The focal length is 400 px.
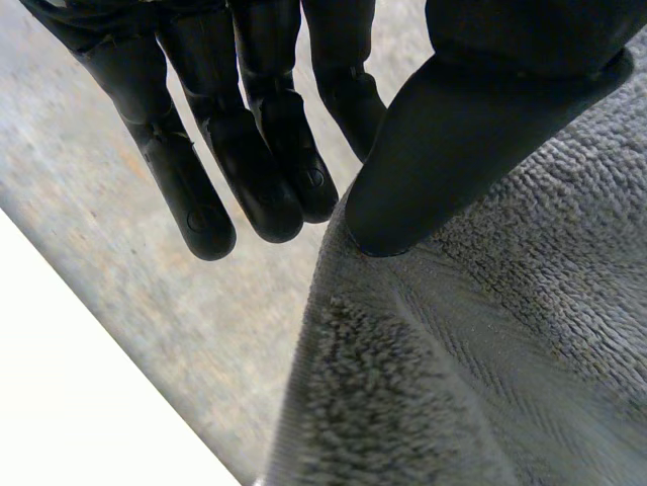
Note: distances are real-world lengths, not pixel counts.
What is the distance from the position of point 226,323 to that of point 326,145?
37.6cm

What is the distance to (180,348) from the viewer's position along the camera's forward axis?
0.723 m

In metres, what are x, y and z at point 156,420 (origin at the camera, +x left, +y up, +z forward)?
(0.281, -0.291, 0.658)

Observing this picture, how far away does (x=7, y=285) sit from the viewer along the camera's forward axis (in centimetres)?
61.6

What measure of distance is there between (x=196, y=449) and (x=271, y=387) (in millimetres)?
163

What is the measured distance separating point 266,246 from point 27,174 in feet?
1.364

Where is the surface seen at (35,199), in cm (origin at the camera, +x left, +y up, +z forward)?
(48.9, 7.9, 66.6)

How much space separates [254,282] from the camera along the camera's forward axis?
735 millimetres

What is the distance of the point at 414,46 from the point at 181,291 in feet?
2.086

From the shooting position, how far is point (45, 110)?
0.654 m

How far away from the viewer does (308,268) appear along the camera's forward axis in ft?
2.451

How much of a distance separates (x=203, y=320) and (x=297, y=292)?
0.588 ft

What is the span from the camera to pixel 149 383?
70.8cm

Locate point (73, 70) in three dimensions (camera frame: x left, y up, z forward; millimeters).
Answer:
(418, 293, 654)

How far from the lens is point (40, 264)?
2.190ft

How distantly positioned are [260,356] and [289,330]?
0.240 ft

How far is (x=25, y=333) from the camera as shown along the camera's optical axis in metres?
0.601

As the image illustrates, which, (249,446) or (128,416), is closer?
(128,416)

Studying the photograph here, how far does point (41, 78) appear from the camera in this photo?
0.646 metres
